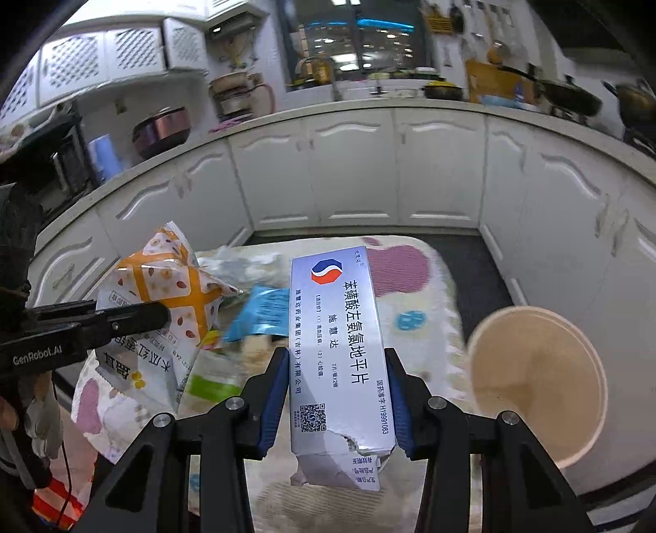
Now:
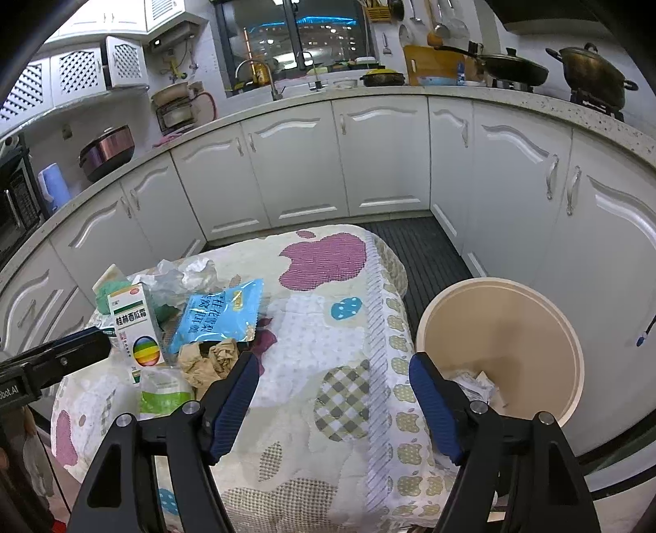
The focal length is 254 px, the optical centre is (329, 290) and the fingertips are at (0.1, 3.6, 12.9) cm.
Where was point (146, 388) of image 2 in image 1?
[198, 372]
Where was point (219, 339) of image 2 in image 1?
[286, 334]
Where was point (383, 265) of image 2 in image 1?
[445, 283]
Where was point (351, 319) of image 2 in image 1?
[415, 331]
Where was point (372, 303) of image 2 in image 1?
[436, 319]
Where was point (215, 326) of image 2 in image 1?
[281, 321]
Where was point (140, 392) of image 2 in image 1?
[192, 375]
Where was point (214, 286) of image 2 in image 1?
[278, 280]
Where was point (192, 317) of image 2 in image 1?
[256, 309]
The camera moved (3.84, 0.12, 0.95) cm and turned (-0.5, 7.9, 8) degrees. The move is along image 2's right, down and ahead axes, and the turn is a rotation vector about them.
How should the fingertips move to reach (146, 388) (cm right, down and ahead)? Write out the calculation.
Same point in image 1: (198, 372)
Lens distortion: too large to triangulate
Estimated depth ≈ 18.7 cm
Right of the camera ≈ -18.0 cm
Down from the camera ≈ 9.6 cm
From the fingertips = (right, down, depth) - fingertips = (-18.0, 9.6, 18.7) - (0.1, 3.6, 12.9) = (-18.1, 6.0, 5.8) cm
Between the fingers? no
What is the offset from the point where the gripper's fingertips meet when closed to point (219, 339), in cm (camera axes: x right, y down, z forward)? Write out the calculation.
Same point in image 1: (286, 334)
Lens distortion: too large to triangulate
Estimated depth ≈ 22.9 cm
Right of the camera ≈ -10.8 cm
Down from the camera ≈ 4.7 cm
From the fingertips = (right, down, depth) - fingertips = (-10.8, 4.7, 22.9) - (0.1, 3.6, 12.9) = (-10.9, 1.1, 10.0) cm
Between the fingers? no
